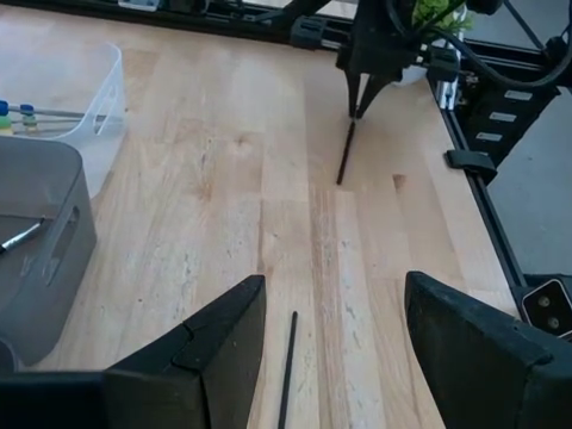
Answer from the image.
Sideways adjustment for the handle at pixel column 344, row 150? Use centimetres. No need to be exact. Maybe 4 cm to the right.
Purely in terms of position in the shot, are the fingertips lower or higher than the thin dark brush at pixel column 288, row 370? In the shot, the fingertips appear higher than the thin dark brush at pixel column 288, row 370.
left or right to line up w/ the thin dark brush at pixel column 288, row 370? The answer is left.
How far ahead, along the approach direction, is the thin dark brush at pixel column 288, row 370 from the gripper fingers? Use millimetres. 124 mm ahead.
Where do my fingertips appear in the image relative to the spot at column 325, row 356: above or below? The fingertips appear above the spot at column 325, row 356 in the image.
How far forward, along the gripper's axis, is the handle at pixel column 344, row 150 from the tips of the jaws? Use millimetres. About 334 mm along the axis.
